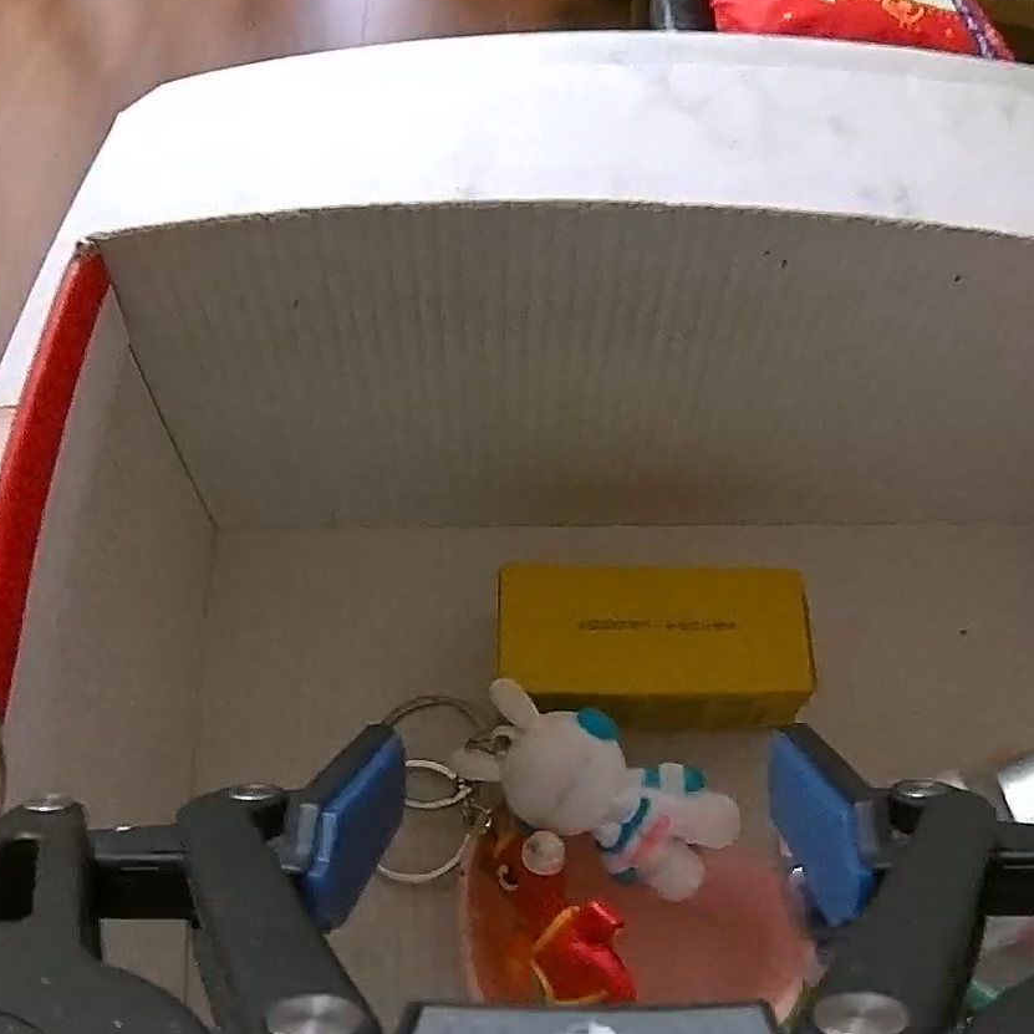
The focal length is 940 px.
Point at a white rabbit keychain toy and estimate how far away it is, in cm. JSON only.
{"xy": [599, 789], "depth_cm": 17.8}
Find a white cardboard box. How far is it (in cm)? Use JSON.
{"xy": [723, 351], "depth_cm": 19.6}
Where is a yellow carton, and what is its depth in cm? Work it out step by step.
Position in the image: (656, 645)
Edges: (495, 644), (812, 648)
Span in the image = sqrt((812 - 495)^2 + (648 - 644)^2) = 317 px
Physical span: about 7.1 cm
Depth = focal length * physical span / span in the image = 940 * 7.1 / 317 = 21.1 cm
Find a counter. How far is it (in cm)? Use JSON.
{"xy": [723, 115], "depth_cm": 35.6}
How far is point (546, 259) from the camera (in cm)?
17.3
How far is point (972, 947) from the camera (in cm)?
7.3
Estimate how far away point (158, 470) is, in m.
0.192
